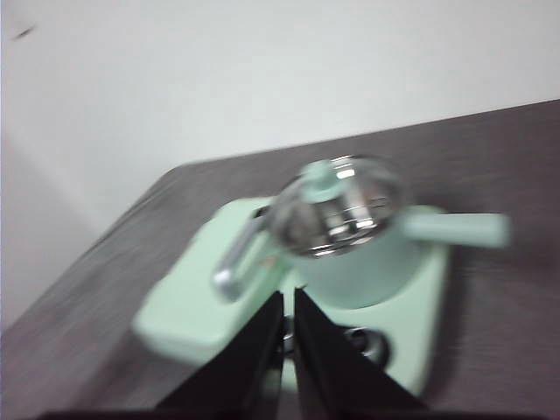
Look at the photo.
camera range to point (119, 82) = 1.01 m
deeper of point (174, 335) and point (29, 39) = point (29, 39)
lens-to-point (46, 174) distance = 1.46 m
